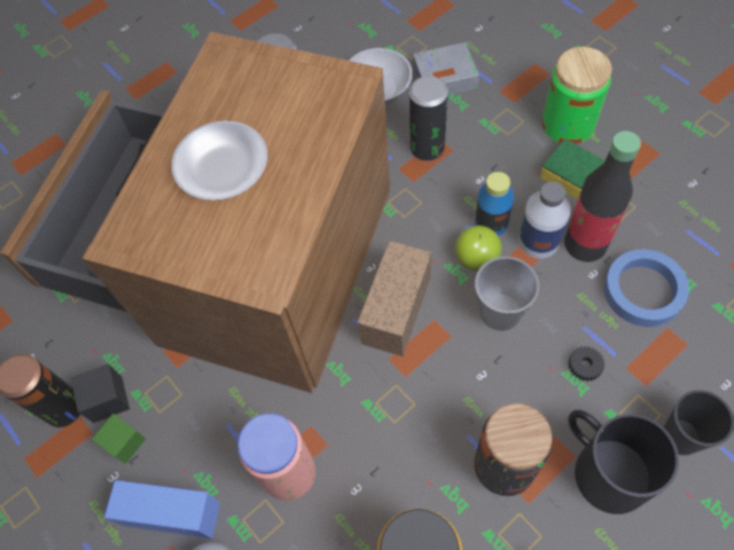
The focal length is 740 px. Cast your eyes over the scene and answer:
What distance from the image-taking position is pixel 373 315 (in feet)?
3.045

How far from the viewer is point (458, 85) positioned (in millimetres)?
1161

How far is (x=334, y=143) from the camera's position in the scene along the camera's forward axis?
2.741 feet

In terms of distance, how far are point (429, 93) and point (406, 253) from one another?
0.227 m

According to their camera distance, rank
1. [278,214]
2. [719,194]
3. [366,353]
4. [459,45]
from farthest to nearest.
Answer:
[459,45]
[719,194]
[366,353]
[278,214]

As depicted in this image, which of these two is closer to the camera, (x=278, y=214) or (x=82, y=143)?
(x=278, y=214)

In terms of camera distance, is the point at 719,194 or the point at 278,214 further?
the point at 719,194

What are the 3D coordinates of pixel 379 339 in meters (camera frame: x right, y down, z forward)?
(0.015, 0.083, 0.952)

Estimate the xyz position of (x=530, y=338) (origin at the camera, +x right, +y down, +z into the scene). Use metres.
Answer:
(0.216, 0.084, 0.979)

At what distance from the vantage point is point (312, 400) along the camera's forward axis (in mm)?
958

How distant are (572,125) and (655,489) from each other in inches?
20.40

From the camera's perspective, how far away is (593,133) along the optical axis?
3.692 ft

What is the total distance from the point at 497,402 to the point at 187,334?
397mm

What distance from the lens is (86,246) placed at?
1.062 m

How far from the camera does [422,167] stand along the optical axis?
1.115 m

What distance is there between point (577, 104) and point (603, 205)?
0.201m

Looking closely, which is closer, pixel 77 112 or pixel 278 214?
pixel 278 214

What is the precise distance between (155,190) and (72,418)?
340 millimetres

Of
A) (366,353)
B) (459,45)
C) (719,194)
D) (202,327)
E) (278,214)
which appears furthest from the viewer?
(459,45)

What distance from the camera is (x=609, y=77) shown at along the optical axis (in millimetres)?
1018

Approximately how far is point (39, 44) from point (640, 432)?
3.746ft

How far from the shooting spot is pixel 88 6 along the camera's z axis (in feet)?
4.328

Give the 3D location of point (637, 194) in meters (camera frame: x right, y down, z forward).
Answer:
(0.391, -0.117, 1.071)
